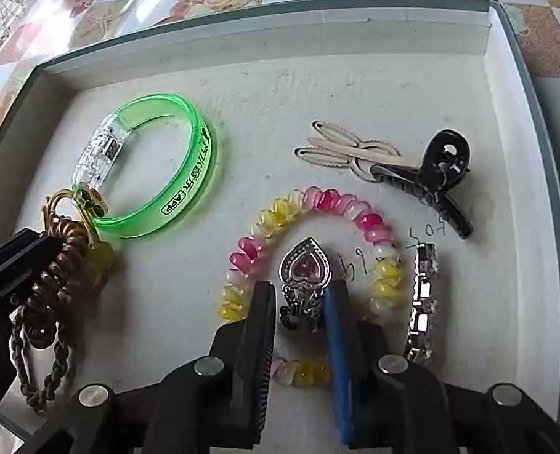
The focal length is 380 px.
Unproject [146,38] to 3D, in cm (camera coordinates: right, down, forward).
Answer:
(-7.8, -10.6, 18.8)

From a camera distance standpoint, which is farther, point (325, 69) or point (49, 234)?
point (325, 69)

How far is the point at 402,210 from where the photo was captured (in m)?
0.14

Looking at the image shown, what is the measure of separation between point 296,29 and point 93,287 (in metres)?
0.16

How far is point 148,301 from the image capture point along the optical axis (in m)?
0.15

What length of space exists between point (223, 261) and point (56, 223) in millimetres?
85

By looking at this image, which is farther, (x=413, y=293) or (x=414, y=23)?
(x=414, y=23)

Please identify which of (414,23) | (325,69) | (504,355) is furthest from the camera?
(325,69)

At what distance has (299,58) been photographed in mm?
185

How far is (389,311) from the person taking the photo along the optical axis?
0.12 m

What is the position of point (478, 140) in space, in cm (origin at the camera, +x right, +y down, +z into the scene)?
(8.4, -3.6, 14.3)

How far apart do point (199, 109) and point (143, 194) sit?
0.174 ft

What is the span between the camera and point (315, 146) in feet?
0.53

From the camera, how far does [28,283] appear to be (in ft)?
0.44

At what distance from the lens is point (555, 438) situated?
51mm

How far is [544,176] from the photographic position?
10.2 cm

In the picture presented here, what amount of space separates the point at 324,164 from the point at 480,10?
0.10 metres

